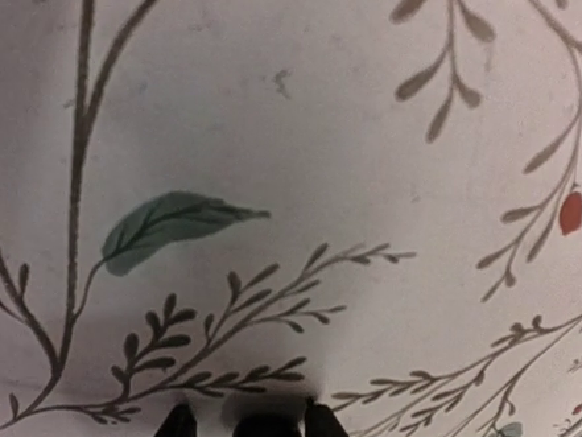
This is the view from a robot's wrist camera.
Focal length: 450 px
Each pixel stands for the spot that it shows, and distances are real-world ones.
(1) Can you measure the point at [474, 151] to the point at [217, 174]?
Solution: 1.6 inches
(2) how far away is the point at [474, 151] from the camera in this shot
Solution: 2.6 inches
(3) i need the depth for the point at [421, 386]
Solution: 3.9 inches
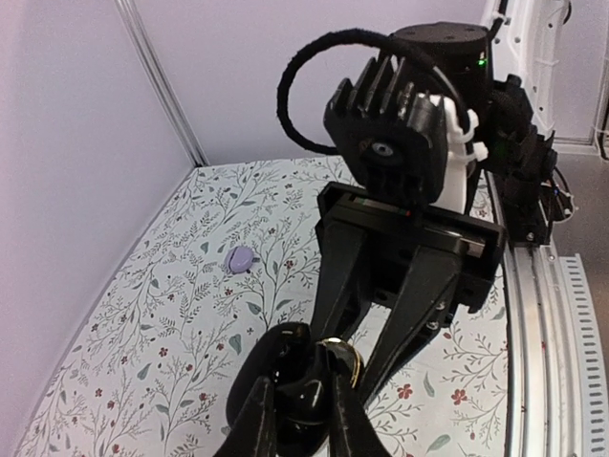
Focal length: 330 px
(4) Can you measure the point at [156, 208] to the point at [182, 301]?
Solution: 13.2 inches
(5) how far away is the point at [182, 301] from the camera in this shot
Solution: 20.1 inches
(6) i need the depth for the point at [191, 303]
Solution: 19.8 inches
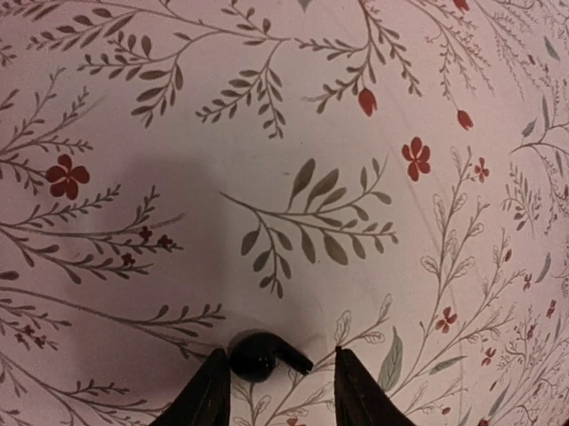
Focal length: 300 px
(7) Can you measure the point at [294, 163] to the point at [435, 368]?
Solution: 4.9 inches
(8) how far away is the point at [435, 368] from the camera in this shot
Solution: 5.0 inches
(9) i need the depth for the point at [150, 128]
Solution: 3.4 inches
